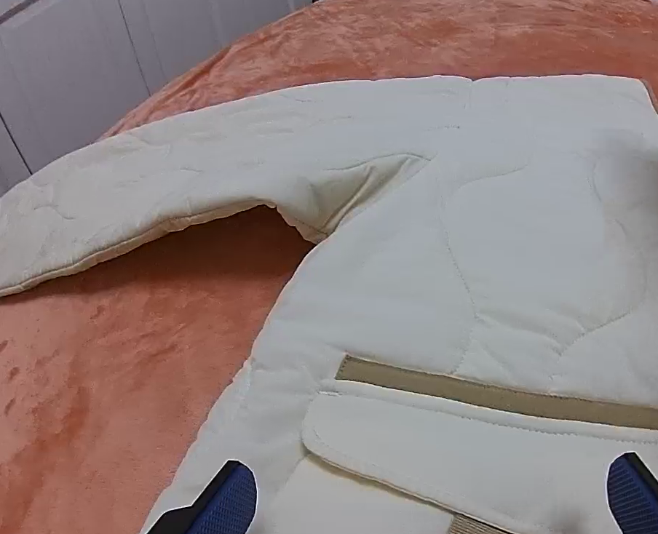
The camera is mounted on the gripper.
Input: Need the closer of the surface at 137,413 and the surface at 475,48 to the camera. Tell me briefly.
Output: The surface at 137,413, by the look of it.
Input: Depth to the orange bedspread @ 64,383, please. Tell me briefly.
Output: Maybe 218 mm.
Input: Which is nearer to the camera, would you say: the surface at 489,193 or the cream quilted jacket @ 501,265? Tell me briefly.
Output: The cream quilted jacket @ 501,265 is closer.
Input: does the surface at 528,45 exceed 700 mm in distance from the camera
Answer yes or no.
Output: no
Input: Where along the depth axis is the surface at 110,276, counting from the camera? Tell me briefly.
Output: Maybe 271 mm.
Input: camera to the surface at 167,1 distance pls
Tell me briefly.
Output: It's 1052 mm away.
